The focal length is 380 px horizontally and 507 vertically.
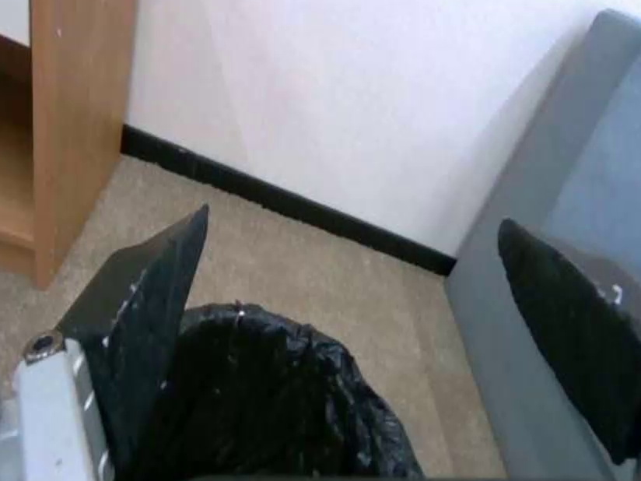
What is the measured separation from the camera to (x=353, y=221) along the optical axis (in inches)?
36.76

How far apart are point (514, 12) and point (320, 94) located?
39.0 cm

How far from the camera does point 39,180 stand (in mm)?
479

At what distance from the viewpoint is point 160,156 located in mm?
813

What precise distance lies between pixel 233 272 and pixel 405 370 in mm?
368

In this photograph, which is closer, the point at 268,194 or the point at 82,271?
the point at 82,271

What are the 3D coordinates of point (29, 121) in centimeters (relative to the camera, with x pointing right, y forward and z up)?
(-49.2, 64.1, 15.2)

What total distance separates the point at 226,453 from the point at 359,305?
498 millimetres

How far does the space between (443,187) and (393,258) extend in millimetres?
185

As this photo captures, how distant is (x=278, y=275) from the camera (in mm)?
778

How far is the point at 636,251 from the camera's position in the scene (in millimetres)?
761

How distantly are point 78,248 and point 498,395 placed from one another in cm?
78.5

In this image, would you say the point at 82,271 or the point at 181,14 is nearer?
the point at 82,271

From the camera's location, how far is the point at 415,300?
0.924 m

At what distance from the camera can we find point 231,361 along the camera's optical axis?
32.2 centimetres

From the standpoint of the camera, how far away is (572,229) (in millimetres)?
750

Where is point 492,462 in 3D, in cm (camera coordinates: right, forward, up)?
(32.1, 71.1, -31.0)

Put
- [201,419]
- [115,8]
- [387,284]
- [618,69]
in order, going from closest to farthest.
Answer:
[201,419], [115,8], [618,69], [387,284]

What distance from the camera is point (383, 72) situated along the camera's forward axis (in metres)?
0.766

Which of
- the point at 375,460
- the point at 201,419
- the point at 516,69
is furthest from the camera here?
the point at 516,69

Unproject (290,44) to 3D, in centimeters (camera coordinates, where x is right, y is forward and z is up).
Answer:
(-5.8, 72.9, 28.3)

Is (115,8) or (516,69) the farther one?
(516,69)

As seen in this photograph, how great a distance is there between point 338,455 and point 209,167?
0.631m
